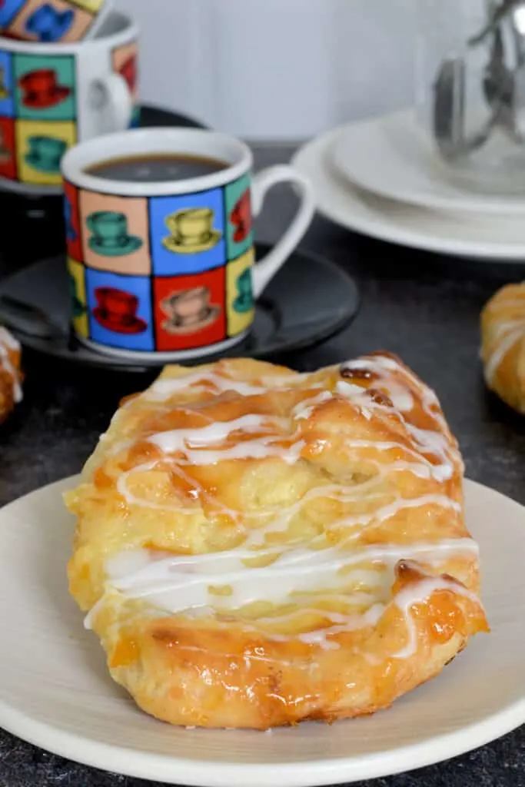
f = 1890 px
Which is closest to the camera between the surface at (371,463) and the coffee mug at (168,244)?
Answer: The surface at (371,463)
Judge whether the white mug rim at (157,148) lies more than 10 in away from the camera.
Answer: Yep
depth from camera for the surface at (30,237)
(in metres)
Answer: 0.736 m
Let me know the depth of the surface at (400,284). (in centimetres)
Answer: 68.9 cm
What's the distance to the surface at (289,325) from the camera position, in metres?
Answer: 0.624 m
